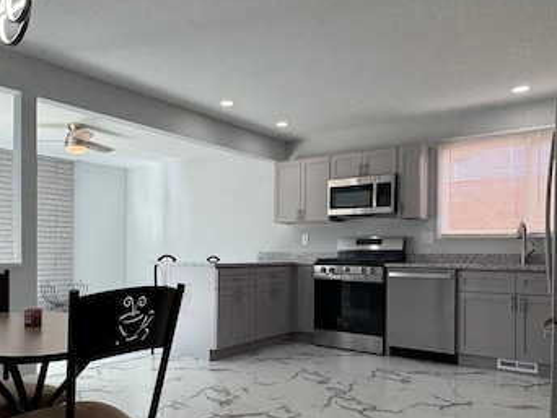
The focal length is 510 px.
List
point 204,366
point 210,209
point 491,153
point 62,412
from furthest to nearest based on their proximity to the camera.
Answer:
point 210,209
point 491,153
point 204,366
point 62,412

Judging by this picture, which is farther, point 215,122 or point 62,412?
point 215,122

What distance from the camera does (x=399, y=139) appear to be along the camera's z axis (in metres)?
5.77

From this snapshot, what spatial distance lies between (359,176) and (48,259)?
4.66 m

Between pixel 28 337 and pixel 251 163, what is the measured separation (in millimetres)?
5352

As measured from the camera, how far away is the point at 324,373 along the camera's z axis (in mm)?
4267

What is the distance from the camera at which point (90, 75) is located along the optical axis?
4120 mm

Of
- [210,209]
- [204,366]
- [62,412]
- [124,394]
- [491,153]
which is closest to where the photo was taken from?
[62,412]

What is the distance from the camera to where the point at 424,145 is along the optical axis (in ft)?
17.9

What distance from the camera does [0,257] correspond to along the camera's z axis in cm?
663

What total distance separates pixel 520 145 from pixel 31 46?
4325 millimetres

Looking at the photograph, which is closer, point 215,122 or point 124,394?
point 124,394

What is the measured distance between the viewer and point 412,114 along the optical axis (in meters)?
5.47

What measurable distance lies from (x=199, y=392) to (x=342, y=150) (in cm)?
350

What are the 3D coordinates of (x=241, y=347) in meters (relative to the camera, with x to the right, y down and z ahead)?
(-0.39, 1.42, 5.07)

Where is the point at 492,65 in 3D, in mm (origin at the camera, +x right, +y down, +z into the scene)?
(1577, -1054, 4158)

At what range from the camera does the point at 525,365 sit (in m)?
4.46

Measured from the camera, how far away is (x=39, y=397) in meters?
1.81

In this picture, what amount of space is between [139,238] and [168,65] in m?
4.54

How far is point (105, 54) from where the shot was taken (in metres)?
3.71

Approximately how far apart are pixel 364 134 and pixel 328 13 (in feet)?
9.44

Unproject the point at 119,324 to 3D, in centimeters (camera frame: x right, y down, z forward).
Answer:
(-44, 32, 135)

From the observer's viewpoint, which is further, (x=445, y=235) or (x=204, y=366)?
(x=445, y=235)
